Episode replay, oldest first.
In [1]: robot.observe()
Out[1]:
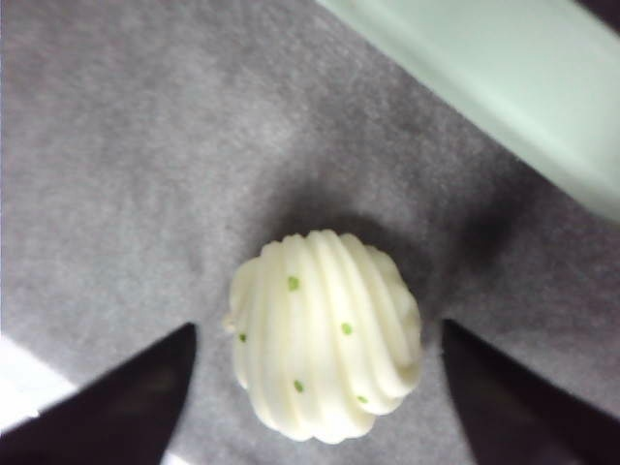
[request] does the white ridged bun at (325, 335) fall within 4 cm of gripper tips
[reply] Yes
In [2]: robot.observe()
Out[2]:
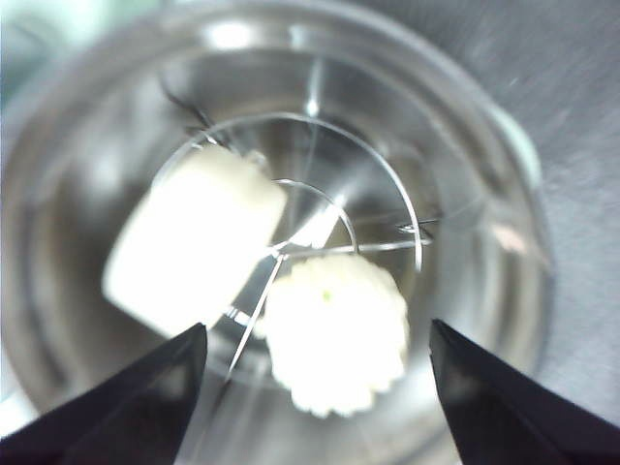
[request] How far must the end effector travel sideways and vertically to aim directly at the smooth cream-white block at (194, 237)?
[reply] Aiming the tool tip at the smooth cream-white block at (194, 237) without moving forward requires 3.8 cm to the left and 2.3 cm up.
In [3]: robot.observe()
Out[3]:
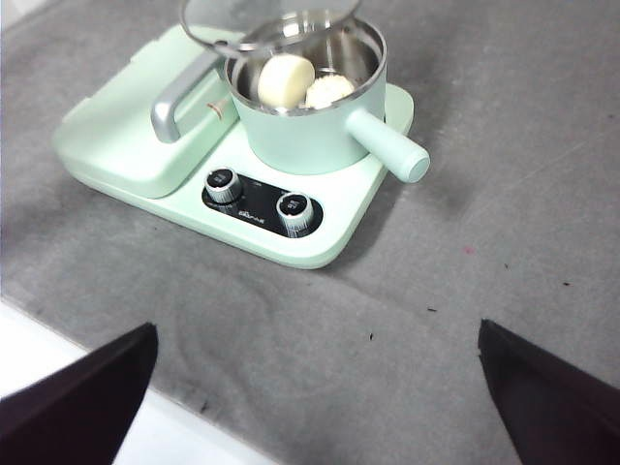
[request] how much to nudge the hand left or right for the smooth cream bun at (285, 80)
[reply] The TCP must translate sideways to align with the smooth cream bun at (285, 80), by 3.3 cm to the left.
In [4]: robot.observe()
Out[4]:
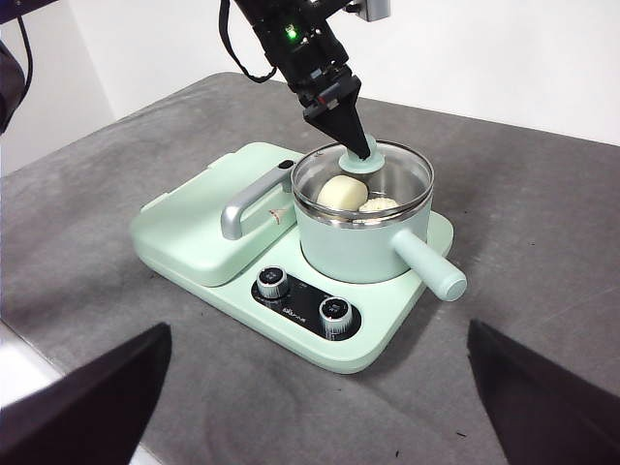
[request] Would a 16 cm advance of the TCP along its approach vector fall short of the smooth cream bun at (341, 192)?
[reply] Yes
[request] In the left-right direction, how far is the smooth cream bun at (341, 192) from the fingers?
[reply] The horizontal offset in the image from the tool tip to the smooth cream bun at (341, 192) is 2.7 cm to the right.
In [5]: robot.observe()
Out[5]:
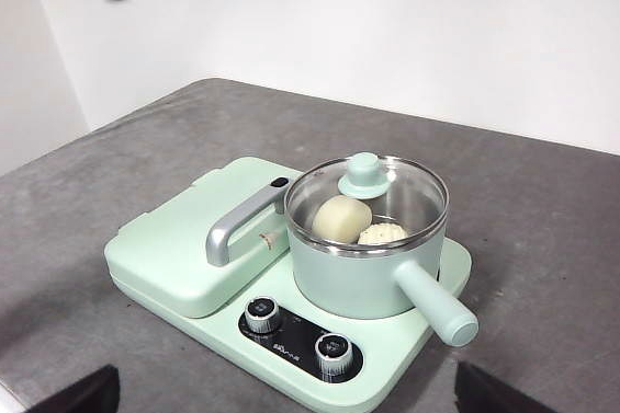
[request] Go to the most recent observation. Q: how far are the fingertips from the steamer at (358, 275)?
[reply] Straight-line range from the fingertips to the steamer at (358, 275): 32.4 cm.
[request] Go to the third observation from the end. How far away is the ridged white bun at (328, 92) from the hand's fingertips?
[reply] The ridged white bun at (328, 92) lies roughly 34.8 cm from the fingertips.
